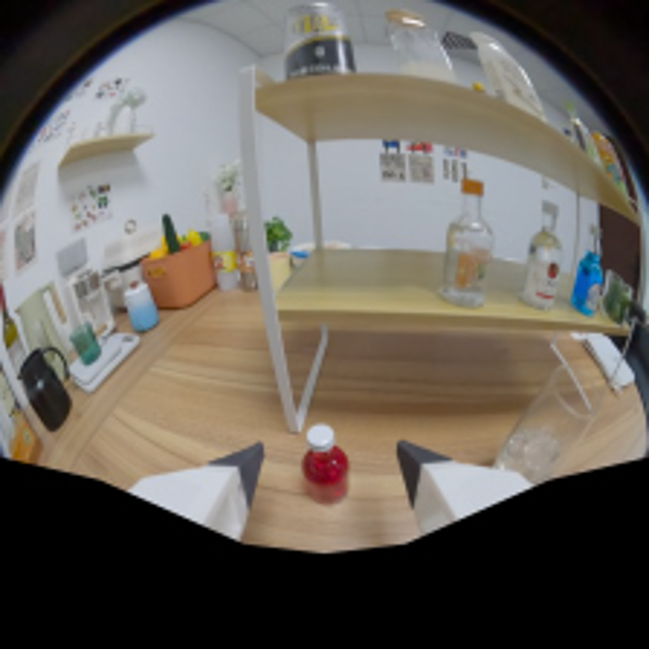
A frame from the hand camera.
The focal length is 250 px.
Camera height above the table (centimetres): 24.0
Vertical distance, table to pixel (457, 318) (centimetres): 15.5
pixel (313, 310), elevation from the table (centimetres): 15.7
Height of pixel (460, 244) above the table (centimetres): 20.6
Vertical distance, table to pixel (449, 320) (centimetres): 15.3
